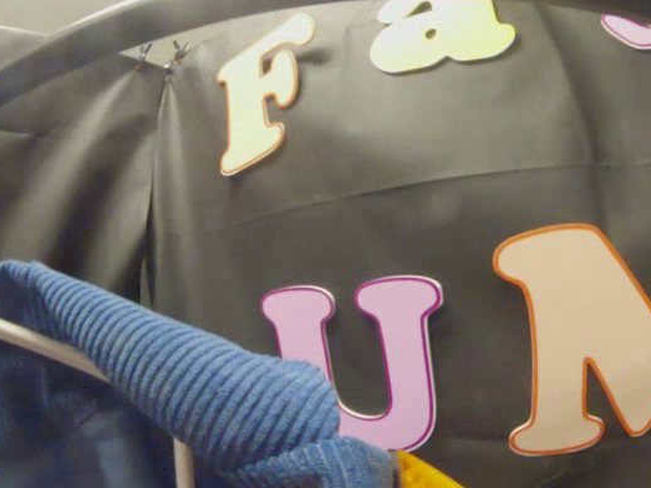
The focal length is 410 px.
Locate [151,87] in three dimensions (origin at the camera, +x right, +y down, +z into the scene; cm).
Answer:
(-50.6, -51.9, 98.4)

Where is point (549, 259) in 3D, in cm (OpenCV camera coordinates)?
(23.5, 1.3, 36.9)

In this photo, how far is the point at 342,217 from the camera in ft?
1.840

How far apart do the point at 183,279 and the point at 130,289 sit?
133 mm

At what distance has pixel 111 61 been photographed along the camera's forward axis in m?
0.881

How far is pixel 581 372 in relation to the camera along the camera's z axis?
1.123 ft

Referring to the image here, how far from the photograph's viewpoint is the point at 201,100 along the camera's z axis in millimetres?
886

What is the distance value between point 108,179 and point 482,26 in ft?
2.677

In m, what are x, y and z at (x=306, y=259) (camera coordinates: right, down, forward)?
(-0.028, 0.026, 0.585)

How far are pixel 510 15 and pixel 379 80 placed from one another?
258 mm

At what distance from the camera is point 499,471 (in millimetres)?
379

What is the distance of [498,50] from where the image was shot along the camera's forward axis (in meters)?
0.484

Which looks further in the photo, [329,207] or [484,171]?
[329,207]

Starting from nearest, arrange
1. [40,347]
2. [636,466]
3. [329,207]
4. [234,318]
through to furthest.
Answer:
[40,347], [636,466], [329,207], [234,318]

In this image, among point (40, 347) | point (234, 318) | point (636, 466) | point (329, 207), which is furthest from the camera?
point (234, 318)

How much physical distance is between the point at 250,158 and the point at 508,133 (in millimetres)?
450

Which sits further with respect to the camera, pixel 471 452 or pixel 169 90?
pixel 169 90

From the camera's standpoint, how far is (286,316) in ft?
1.942

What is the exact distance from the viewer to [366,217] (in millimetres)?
538

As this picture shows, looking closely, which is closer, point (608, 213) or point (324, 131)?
point (608, 213)

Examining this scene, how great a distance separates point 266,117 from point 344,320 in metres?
0.453

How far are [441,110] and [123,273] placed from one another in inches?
27.48

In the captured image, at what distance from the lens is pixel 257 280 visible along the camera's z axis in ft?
2.098
